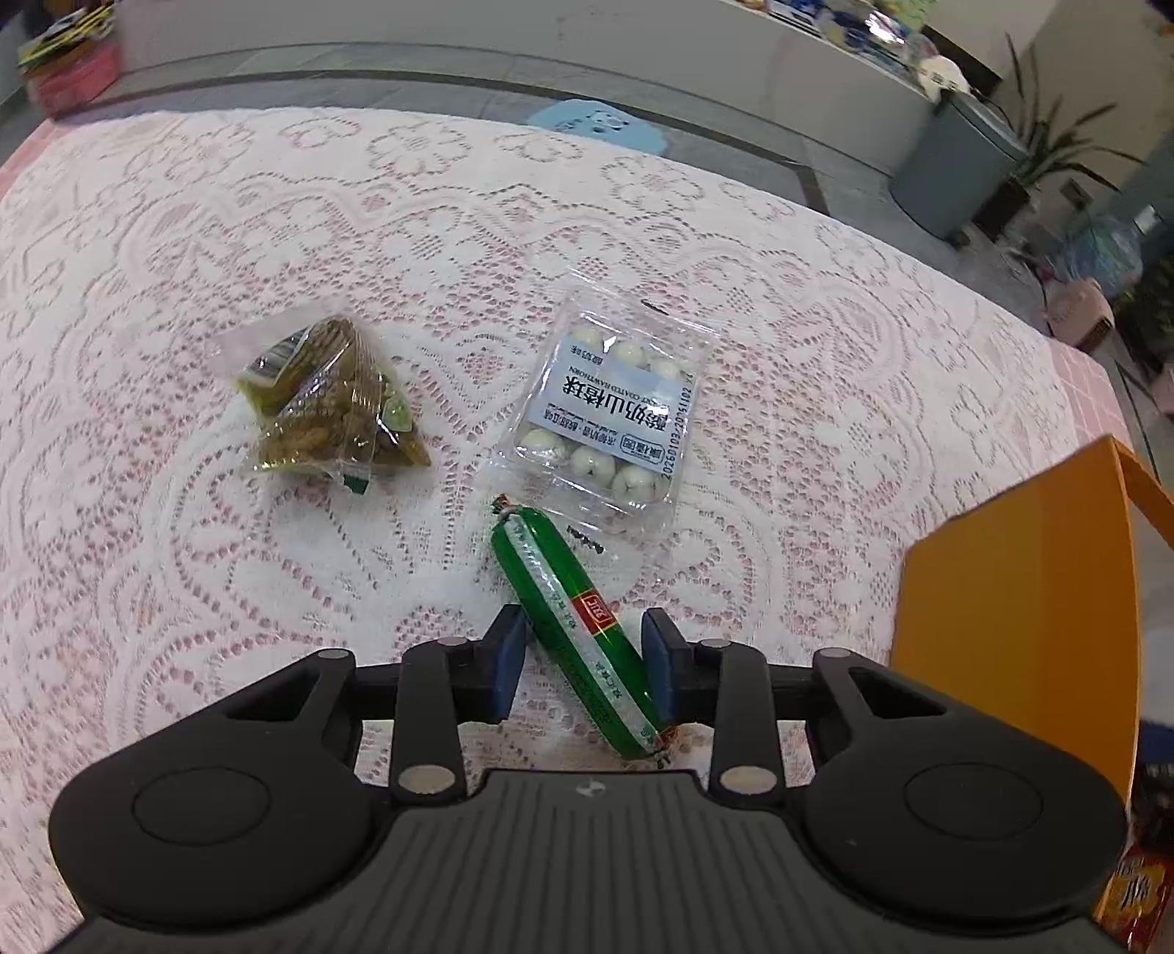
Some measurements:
(1) Distance, the grey bin at (x=968, y=150) to the green plastic-wrapped sausage at (x=572, y=621)?
Solution: About 147.4 centimetres.
(2) how wide would u say the green plastic-wrapped sausage at (x=572, y=621) is
Solution: 2.1 centimetres or so.
(3) Give me the depth of the grey bin at (x=968, y=150).
Solution: The depth is 89.6 centimetres.
(4) What distance separates the green plastic-wrapped sausage at (x=572, y=621) from the camera?
Solution: Depth: 14.5 centimetres.
